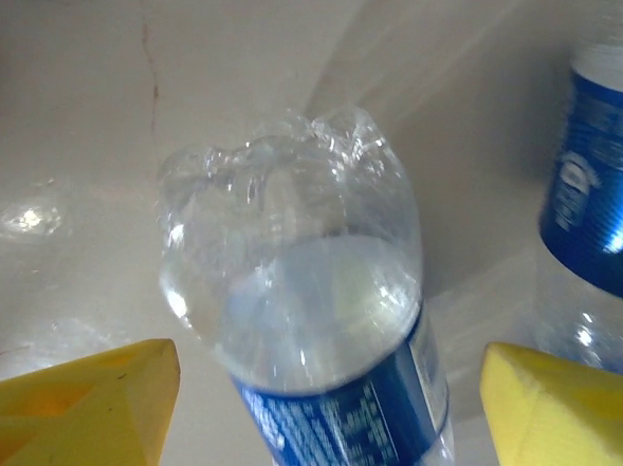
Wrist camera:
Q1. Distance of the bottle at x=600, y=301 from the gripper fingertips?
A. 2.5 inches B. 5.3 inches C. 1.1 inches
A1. A. 2.5 inches

